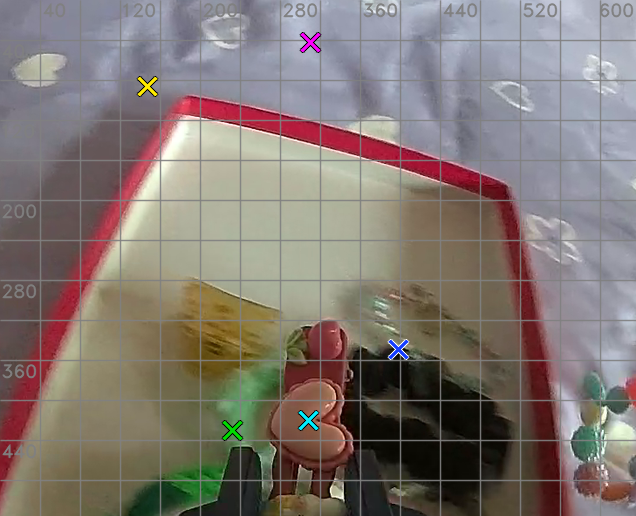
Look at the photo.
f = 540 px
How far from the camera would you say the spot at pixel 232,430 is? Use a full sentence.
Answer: From the lens, the spot at pixel 232,430 is about 7.7 inches away.
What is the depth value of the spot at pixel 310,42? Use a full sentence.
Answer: In this image, the depth of the spot at pixel 310,42 is roughly 15.8 inches.
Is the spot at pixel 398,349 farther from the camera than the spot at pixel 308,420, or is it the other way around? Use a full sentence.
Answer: Comparing the spot at pixel 398,349 with the spot at pixel 308,420, the object at greater depth is the spot at pixel 398,349.
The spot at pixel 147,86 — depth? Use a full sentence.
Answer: The spot at pixel 147,86 is at a depth of 13.6 inches.
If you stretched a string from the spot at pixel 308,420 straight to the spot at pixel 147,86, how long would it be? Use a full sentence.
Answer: The distance of the spot at pixel 308,420 from the spot at pixel 147,86 is about 11.8 inches.
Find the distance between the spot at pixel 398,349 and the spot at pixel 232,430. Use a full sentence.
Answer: As the crow flies, the spot at pixel 398,349 to the spot at pixel 232,430 is 3.2 inches.
